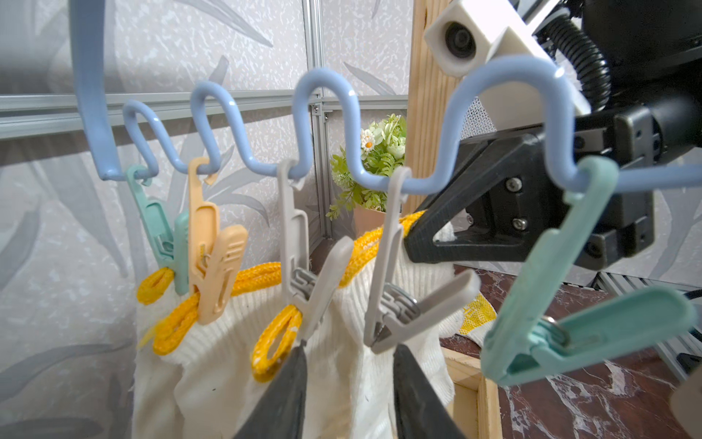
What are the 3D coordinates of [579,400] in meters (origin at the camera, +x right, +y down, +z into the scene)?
(0.337, 0.250, 0.360)

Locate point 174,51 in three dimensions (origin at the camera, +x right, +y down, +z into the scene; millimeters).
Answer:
(-239, -215, 335)

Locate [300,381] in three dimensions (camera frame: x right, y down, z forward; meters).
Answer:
(-0.016, 0.051, 0.082)

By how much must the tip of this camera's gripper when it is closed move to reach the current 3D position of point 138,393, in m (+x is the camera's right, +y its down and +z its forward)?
(-0.105, 0.031, 0.027)

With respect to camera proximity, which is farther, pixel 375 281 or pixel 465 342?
pixel 465 342

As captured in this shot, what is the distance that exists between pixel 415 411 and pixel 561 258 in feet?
0.182

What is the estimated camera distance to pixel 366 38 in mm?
580

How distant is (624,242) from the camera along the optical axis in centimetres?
11.8

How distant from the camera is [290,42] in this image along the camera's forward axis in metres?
0.554

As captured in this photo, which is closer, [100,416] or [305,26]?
[100,416]

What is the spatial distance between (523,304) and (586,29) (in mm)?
175

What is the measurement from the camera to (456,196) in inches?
5.10

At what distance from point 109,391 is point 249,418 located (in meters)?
0.403

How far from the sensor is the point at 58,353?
0.263 m

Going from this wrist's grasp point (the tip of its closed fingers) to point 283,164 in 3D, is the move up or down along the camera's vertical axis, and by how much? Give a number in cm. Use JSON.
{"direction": "up", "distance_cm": 6.8}

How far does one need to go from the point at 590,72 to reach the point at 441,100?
115mm

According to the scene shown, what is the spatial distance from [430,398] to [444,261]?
0.080 m

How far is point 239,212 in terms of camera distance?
1.586 ft

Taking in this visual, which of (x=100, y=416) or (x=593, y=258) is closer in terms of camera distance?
(x=593, y=258)

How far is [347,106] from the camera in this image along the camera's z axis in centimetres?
7.3

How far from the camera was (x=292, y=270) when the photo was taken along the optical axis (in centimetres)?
10.0

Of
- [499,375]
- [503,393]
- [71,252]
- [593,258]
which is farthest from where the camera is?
[503,393]

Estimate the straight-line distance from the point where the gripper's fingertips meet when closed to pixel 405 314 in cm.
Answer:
2.7

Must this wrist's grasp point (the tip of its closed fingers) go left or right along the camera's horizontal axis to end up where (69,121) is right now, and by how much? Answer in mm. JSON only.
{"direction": "left", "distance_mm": 250}

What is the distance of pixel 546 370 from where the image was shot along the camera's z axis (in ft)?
0.273

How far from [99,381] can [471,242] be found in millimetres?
442

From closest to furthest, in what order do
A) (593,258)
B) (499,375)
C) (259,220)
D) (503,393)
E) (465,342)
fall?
(499,375), (593,258), (503,393), (465,342), (259,220)
